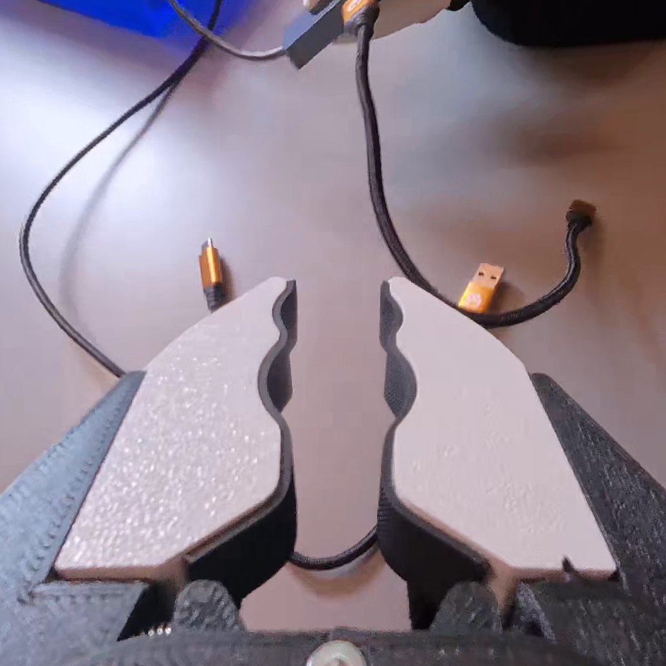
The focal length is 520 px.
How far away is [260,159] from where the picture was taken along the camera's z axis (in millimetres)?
291

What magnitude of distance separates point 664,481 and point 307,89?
273mm

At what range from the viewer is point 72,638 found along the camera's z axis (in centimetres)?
5.7

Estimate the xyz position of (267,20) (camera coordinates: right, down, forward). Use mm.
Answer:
(-43, -207, 337)

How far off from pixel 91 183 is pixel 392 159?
17.1 cm

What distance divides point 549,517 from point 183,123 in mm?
306

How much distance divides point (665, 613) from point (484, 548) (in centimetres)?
2.0

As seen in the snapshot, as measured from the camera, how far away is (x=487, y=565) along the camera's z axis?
0.064 meters

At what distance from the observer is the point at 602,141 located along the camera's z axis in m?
0.272

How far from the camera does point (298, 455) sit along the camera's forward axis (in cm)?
22.3

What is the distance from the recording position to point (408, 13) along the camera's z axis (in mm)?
223

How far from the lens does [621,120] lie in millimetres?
276

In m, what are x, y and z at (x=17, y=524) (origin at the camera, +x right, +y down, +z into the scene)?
(-0.041, 0.025, 0.069)

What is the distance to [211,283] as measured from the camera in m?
0.252

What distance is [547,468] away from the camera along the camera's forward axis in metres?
0.077

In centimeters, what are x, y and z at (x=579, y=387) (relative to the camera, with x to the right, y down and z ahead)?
(10.6, 2.3, 22.2)
